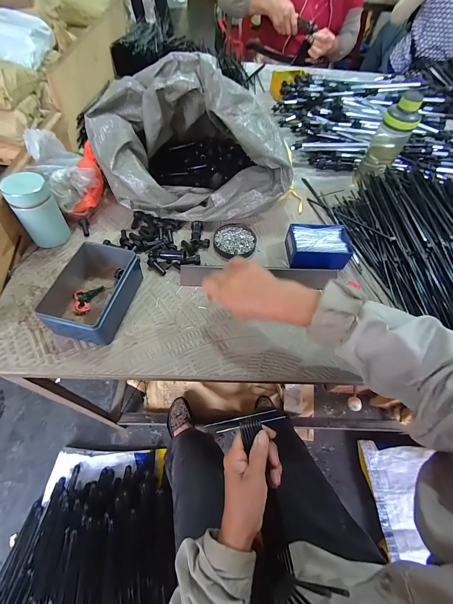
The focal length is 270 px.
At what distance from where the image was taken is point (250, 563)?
31.1 cm

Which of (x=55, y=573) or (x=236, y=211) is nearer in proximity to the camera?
(x=236, y=211)

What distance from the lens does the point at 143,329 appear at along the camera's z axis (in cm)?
43.5

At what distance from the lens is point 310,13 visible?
1.170m

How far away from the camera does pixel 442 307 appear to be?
1.497 ft

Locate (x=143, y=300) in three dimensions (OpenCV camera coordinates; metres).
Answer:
(-0.143, -0.002, 0.466)

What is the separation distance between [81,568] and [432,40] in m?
3.239

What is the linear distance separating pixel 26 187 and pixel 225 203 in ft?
1.123

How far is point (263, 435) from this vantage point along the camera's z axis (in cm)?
34.9

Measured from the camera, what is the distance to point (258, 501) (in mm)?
315

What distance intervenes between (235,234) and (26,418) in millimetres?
1192

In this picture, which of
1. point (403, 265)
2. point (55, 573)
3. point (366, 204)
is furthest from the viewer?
point (55, 573)

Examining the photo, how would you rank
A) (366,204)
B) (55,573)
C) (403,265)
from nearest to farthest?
1. (403,265)
2. (366,204)
3. (55,573)

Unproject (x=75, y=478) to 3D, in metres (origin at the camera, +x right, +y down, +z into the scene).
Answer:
(-0.549, 0.643, 0.987)

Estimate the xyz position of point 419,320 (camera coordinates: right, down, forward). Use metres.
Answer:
(0.216, 0.020, 0.305)

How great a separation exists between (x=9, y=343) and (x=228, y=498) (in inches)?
15.04

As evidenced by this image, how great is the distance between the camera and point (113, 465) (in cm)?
101.7

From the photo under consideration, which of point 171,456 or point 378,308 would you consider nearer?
point 378,308

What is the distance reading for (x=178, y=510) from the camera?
486 mm

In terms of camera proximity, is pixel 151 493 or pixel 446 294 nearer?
pixel 446 294

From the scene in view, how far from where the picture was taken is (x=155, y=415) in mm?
999

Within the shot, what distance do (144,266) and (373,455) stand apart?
3.535 feet

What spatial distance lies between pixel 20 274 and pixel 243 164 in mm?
528
